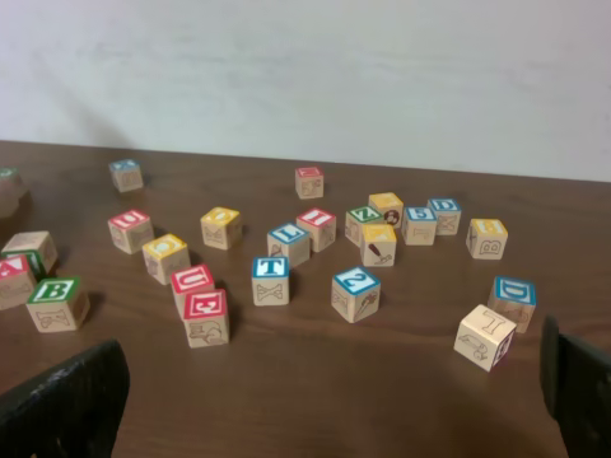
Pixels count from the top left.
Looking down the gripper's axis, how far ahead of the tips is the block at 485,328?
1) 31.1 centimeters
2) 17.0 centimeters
2
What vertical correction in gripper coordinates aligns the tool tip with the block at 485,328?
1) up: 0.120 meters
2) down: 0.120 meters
2
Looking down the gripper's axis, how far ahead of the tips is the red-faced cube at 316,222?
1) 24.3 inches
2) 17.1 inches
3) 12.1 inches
3
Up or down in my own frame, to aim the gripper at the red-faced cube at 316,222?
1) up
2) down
2
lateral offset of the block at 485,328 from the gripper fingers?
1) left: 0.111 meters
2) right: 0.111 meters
2
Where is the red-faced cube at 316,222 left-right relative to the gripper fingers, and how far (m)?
left: 0.017 meters
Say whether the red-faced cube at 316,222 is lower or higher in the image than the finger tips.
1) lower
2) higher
2
